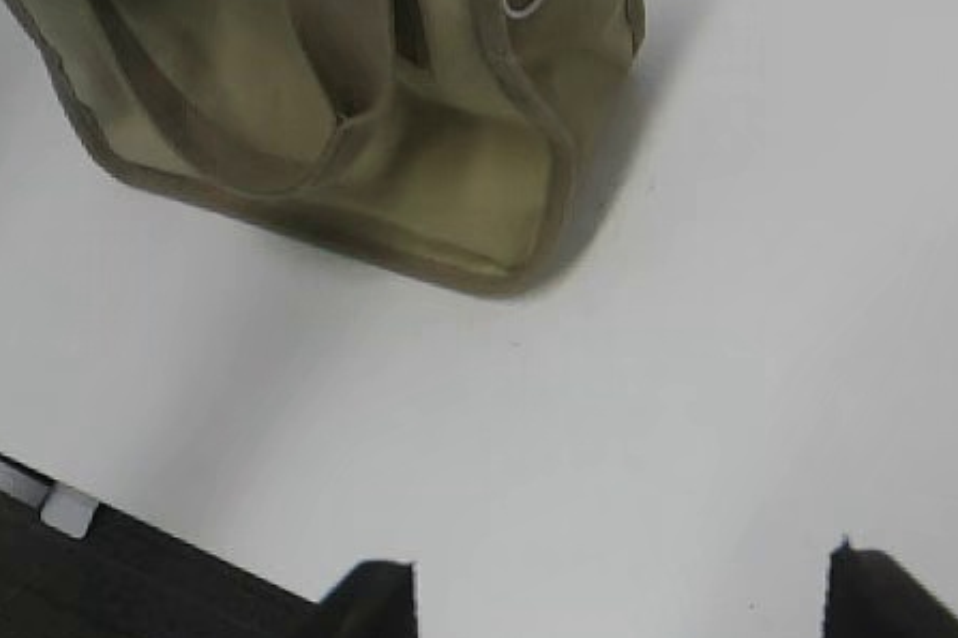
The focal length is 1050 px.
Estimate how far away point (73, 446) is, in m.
0.464
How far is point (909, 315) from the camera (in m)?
0.474
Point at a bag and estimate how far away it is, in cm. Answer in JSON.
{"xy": [352, 97], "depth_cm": 40.1}
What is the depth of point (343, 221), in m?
0.481
